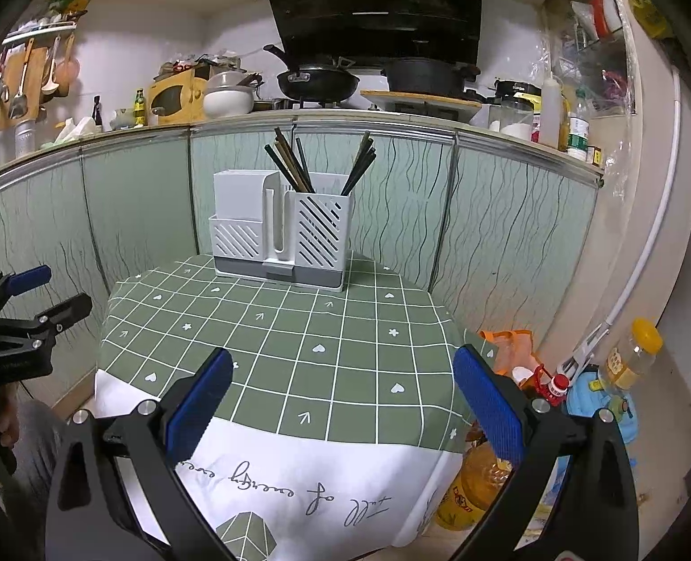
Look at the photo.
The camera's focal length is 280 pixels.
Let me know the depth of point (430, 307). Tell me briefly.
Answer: Approximately 17.4 in.
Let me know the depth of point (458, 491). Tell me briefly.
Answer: Approximately 14.4 in.
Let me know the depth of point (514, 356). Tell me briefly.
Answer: Approximately 25.2 in.
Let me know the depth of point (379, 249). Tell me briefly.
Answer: Approximately 30.8 in.
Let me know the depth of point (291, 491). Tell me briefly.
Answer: Approximately 6.9 in.
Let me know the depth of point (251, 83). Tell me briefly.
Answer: Approximately 28.8 in.
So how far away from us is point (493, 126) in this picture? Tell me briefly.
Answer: Depth: 25.0 in.
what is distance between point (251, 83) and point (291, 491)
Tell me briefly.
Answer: I'd say 41.7 in.
